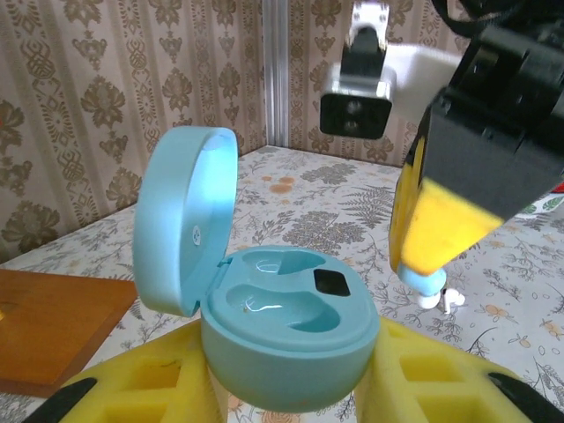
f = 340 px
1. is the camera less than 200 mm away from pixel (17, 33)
nope
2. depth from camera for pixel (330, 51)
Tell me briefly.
The camera is 736 mm from pixel (330, 51).
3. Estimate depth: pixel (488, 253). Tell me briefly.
I'd estimate 424 mm.
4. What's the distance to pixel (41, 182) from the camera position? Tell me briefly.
445 mm or so.
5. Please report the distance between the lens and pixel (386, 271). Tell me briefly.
Roughly 392 mm from the viewpoint.
